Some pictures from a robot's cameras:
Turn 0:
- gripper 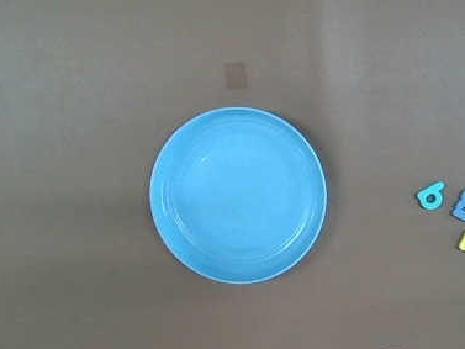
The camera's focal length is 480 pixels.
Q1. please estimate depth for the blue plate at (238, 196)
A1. 549mm

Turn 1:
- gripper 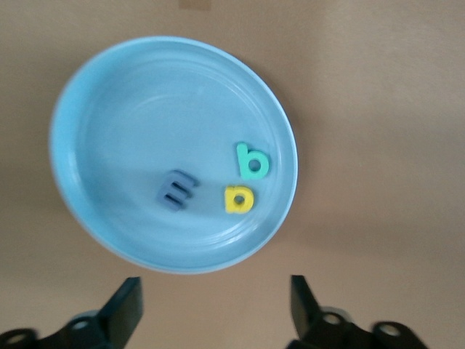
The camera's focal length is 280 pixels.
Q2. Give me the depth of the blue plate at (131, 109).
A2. 228mm

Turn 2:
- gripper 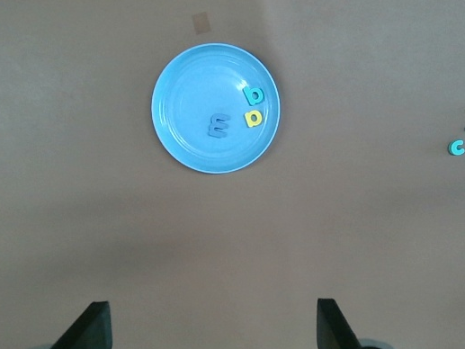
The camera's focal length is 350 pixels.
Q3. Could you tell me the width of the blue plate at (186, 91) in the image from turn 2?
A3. 198mm

